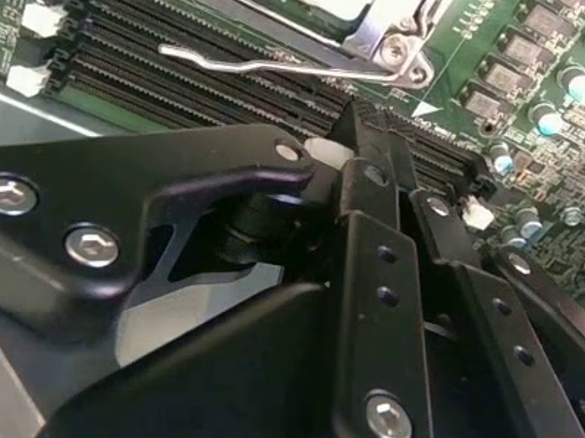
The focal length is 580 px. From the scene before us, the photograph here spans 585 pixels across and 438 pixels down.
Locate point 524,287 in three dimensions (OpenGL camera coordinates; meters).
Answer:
(0.044, -0.013, -0.109)

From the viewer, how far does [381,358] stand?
72 millimetres

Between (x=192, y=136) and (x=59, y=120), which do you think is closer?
(x=192, y=136)

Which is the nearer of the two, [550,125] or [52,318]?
[52,318]

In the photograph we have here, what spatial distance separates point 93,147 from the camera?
8.7 cm

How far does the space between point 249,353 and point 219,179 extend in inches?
1.26

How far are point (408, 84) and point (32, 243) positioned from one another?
0.138 metres

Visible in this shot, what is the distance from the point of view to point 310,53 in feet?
0.583

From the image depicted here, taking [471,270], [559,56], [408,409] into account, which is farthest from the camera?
[559,56]

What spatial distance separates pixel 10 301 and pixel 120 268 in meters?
0.013

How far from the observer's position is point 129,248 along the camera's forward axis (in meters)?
0.074

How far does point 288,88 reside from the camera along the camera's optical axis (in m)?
0.183

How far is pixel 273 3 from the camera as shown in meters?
0.167

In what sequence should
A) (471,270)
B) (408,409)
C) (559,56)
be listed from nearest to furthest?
1. (408,409)
2. (471,270)
3. (559,56)

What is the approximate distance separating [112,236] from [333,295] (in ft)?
0.101

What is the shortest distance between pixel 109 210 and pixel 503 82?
0.447 feet

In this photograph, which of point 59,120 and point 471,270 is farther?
point 59,120

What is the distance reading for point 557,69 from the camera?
176 mm

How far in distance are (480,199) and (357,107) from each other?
2.71 inches

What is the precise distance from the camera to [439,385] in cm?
8.1

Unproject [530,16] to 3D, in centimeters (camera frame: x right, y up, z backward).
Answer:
(6.9, 5.9, -16.0)

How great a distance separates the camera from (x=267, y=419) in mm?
67

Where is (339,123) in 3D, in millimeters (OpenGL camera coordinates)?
(12, 25, -152)
